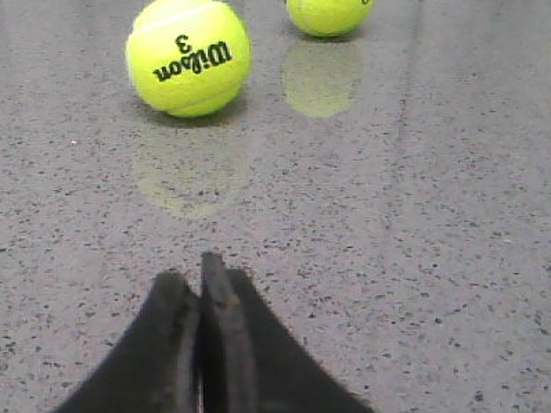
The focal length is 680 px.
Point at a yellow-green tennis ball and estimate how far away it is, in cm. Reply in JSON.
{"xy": [188, 50], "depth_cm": 36.3}
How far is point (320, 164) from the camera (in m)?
0.345
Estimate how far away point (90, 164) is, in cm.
34.9
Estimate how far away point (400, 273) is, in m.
0.259
